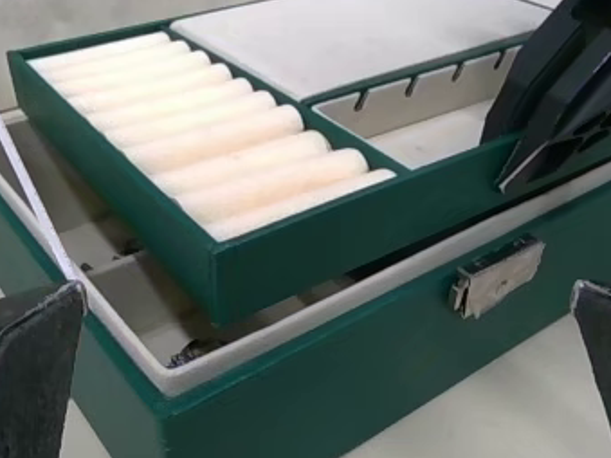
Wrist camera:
**What's the camera's distance to the clasp located at (494,280)? Round it. Tell me briefly.**
Looking through the camera, the clasp located at (494,280) is about 8 in away.

**How far is pixel (384,238) from pixel (199,215)? Round it. Tell me briefly.**
Going straight from pixel (384,238) to pixel (199,215) covers 2 in.

**Roughly how far is the clasp located at (494,280) from pixel (581,323) in the actual scene? Round it. Tell me briefly.**
The distance of the clasp located at (494,280) from pixel (581,323) is about 4 in.

**Please determine how far apart pixel (492,372) and pixel (127,192) are. Round it. Tell me briefly.**
distance from pixel (492,372) to pixel (127,192) is roughly 6 in

**So which is further, pixel (384,238) or pixel (581,323)? Tell me briefly.**
Looking at pixel (384,238) and pixel (581,323), the one further back is pixel (384,238).

**What's the depth of pixel (166,215) in this frame? Round it. Tell me briefly.**
The depth of pixel (166,215) is 7 in.

